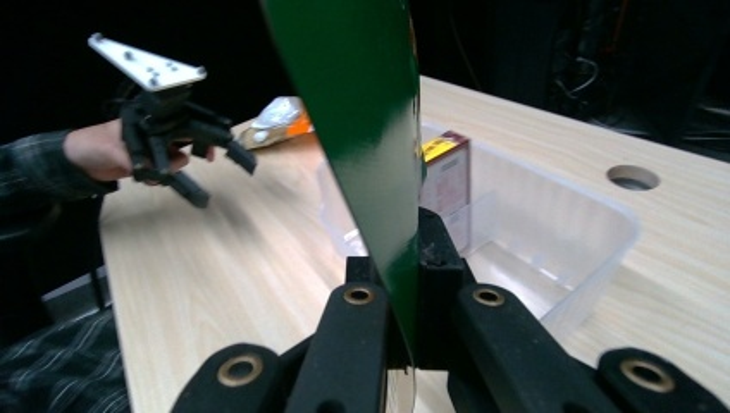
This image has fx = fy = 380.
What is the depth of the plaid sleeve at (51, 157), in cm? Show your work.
True size ≈ 7.7 cm
Edge pixels: (47, 132), (59, 200)
Size in pixels = √((59 − 47)² + (200 − 132)²) = 69 px
Distance = focal length × true size / size in pixels = 380 × 7.7 / 69 = 42.4 cm
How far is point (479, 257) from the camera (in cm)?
35.6
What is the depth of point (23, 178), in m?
0.394
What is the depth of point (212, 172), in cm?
56.6
